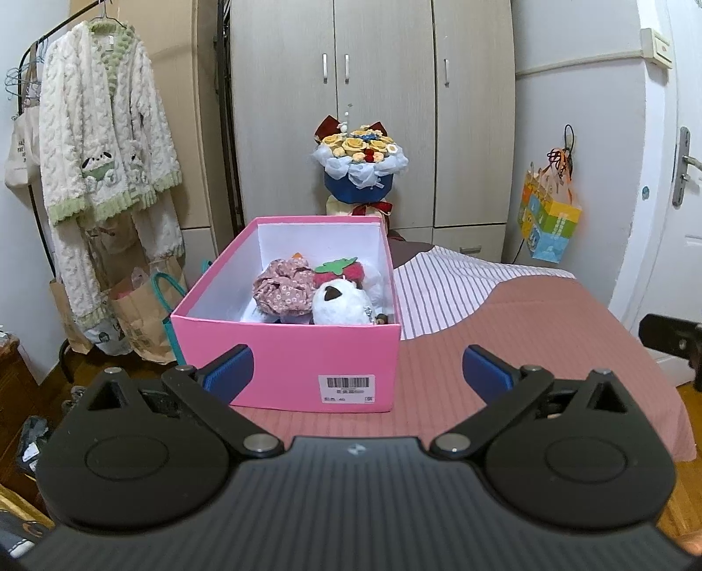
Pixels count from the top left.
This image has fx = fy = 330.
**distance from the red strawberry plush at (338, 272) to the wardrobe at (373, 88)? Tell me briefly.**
Close to 83.3cm.

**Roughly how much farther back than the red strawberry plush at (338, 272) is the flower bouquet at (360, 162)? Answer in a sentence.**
My estimate is 41.1cm.

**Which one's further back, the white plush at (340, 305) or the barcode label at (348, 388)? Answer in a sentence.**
It's the white plush.

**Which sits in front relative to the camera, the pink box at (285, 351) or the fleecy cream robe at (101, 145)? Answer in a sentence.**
The pink box is nearer.

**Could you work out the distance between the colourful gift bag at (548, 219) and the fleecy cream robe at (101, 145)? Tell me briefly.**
Around 128.8cm, point to point.

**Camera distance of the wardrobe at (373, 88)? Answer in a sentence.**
I'd estimate 97.1cm.

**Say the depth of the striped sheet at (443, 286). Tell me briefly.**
Roughly 51.2cm from the viewpoint.

